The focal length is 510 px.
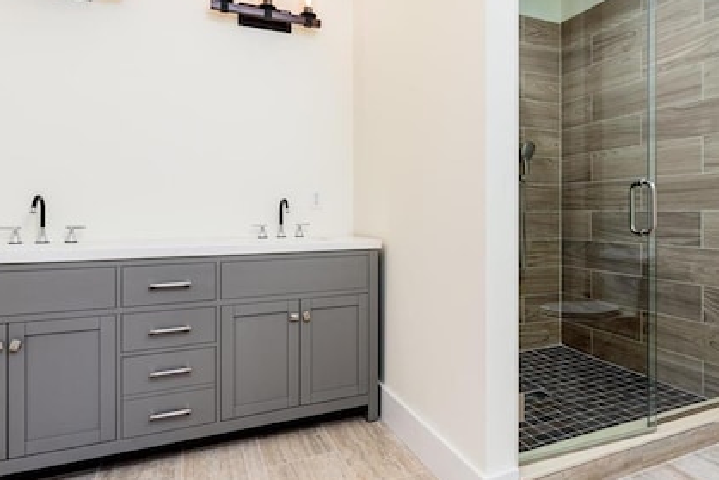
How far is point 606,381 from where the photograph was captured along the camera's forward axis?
261 cm

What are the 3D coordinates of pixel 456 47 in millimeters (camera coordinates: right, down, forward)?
(349, -684, 1737)

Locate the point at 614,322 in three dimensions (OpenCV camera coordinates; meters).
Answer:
(1.45, 0.47, 2.75)

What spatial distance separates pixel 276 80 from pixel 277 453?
1.82 m

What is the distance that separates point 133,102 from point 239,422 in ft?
5.10

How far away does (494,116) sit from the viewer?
1.57 metres

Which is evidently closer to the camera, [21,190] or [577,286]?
[21,190]

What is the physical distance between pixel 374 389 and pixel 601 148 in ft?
5.97

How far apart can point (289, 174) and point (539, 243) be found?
4.88ft

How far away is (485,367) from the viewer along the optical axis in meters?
1.63

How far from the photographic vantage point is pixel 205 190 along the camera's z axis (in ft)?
8.77

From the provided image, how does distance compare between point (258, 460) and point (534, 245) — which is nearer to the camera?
point (258, 460)

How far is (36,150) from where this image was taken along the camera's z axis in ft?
7.97

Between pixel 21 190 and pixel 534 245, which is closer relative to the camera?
pixel 21 190

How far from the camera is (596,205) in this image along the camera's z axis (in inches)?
110

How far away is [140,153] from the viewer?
256 cm

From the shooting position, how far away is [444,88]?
72.4 inches

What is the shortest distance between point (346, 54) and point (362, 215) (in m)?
0.92

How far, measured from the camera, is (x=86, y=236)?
2.51 m

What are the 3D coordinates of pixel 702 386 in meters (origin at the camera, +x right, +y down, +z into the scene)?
(1.68, 0.72, 2.34)

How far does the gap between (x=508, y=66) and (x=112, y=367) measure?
184 cm
